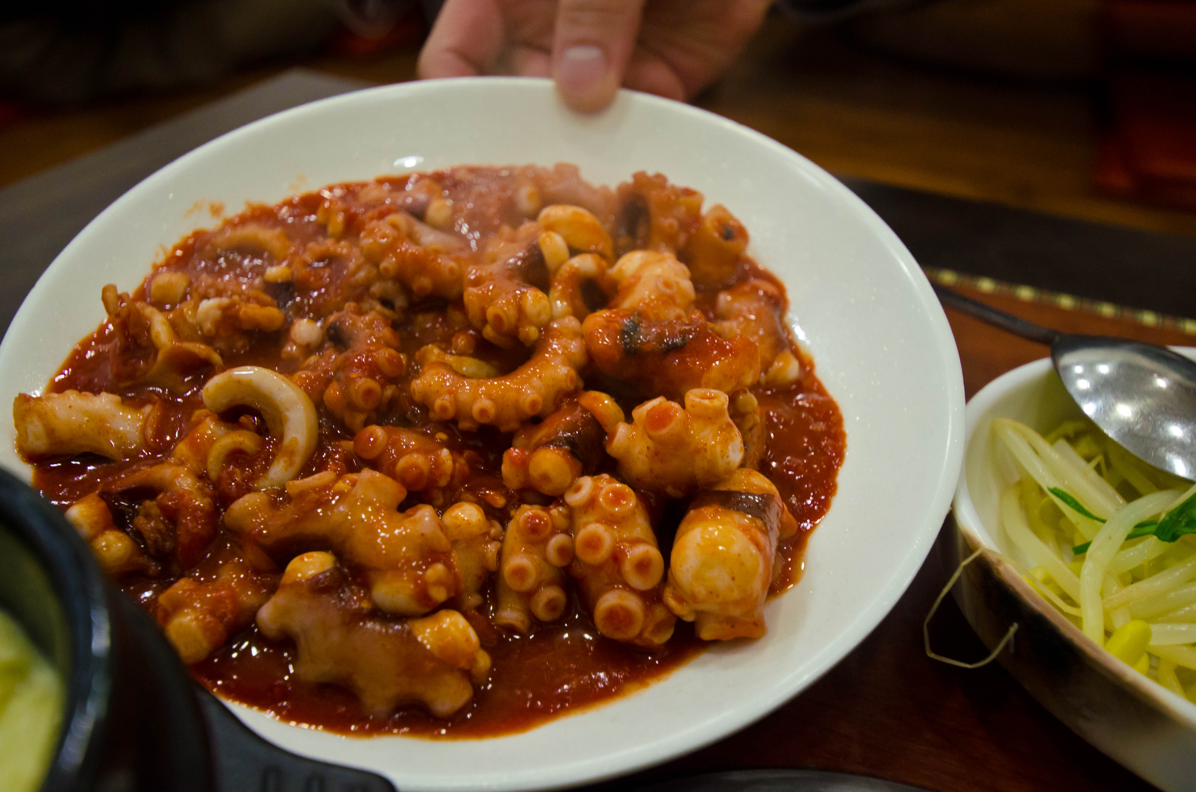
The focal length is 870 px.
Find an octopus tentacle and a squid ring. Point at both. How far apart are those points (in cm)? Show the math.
Octopus tentacle: at (372, 641), depth: about 17.8 cm
Squid ring: at (275, 413), depth: about 21.5 cm
Difference in the image plane: about 5.7 cm
Depth difference = 21.5 - 17.8 = 3.7 cm
Total distance = sqrt(difference in the image plane^2 + depth difference^2) = sqrt(5.7^2 + 3.7^2) = 6.8 cm
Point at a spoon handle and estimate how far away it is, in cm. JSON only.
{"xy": [994, 316], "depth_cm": 29.3}
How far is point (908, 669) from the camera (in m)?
0.210
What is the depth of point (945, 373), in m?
0.224
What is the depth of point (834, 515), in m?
0.216
